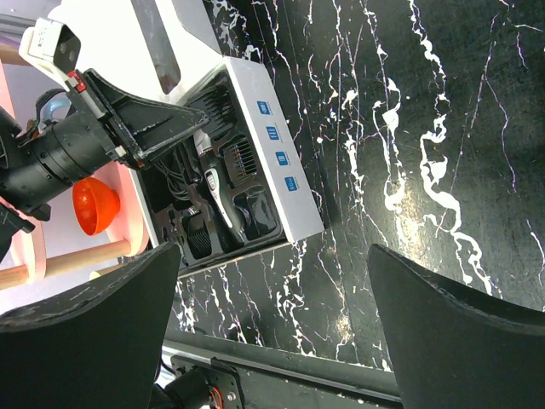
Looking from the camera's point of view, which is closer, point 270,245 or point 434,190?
point 434,190

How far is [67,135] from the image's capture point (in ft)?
1.023

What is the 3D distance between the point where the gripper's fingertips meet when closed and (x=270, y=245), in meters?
0.208

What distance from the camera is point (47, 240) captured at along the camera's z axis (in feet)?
2.321

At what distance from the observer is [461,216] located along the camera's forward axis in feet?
0.921

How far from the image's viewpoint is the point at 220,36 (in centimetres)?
42.9

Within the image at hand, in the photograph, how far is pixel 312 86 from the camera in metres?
0.354

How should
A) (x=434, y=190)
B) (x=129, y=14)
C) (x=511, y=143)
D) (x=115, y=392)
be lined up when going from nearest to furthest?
(x=115, y=392)
(x=511, y=143)
(x=434, y=190)
(x=129, y=14)

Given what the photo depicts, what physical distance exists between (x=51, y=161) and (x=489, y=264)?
400mm

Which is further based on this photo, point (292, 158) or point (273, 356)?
point (273, 356)

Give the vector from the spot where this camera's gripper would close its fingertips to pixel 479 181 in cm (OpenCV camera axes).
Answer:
(16.7, -4.1, 11.8)

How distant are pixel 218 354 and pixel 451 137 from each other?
0.486m

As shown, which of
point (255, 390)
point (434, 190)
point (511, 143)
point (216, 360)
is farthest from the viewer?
point (216, 360)

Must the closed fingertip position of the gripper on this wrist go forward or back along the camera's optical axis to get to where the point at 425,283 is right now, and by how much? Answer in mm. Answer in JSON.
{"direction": "back", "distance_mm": 52}

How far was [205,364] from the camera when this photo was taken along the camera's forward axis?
57.8 cm

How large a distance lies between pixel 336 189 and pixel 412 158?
0.280ft

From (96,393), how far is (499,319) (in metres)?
0.094

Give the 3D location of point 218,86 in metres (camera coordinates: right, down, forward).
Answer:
(-0.064, -0.136, 0.371)

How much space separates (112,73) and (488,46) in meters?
0.477

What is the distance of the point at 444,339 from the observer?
82 millimetres

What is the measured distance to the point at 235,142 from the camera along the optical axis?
1.231 ft

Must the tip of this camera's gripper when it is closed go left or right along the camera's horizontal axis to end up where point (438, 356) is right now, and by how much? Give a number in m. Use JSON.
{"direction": "right", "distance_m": 0.044}

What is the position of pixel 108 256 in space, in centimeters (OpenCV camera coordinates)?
(-30.8, 8.8, 61.0)

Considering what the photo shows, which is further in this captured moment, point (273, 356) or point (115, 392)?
point (273, 356)

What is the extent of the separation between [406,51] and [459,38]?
0.041 m

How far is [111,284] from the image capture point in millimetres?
98

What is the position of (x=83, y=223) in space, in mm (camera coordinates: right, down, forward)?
(-366, 29, 631)
